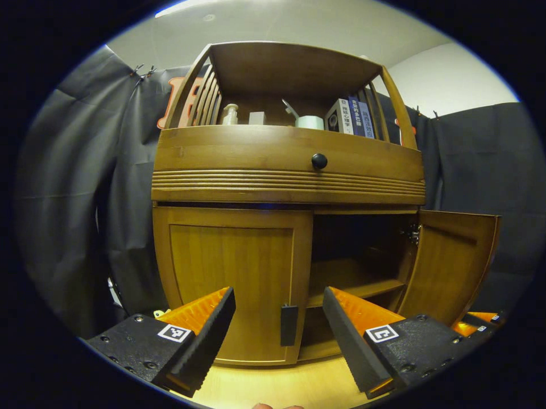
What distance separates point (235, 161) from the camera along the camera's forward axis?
26.6 cm

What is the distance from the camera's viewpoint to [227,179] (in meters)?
0.265

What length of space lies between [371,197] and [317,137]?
15.1 cm

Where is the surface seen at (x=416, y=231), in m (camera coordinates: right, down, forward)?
(0.318, 0.068, 0.311)

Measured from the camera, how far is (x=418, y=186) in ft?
0.962

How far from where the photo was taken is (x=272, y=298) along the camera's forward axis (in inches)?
11.61

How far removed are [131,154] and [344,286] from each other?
91.0 cm

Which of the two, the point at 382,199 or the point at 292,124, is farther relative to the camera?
the point at 292,124

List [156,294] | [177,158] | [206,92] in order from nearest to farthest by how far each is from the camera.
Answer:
[177,158]
[206,92]
[156,294]

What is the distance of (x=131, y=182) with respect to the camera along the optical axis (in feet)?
1.864

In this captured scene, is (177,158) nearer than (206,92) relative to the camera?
Yes

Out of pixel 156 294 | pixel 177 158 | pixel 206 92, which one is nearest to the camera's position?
pixel 177 158

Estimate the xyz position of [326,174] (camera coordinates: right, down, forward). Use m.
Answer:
(0.086, -0.055, 0.281)

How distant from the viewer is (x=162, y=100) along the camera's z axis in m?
0.589

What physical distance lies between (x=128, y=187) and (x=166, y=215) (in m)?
0.516

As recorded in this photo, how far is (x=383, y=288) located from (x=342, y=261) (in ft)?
0.748

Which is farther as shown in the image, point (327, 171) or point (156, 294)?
point (156, 294)

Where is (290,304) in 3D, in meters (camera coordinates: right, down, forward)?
(0.032, 0.217, 0.297)

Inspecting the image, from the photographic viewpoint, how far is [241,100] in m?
0.626

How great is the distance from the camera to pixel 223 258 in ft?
0.910

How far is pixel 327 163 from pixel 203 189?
20.1 cm

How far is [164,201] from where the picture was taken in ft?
0.842

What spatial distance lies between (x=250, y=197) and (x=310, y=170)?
10.6 centimetres
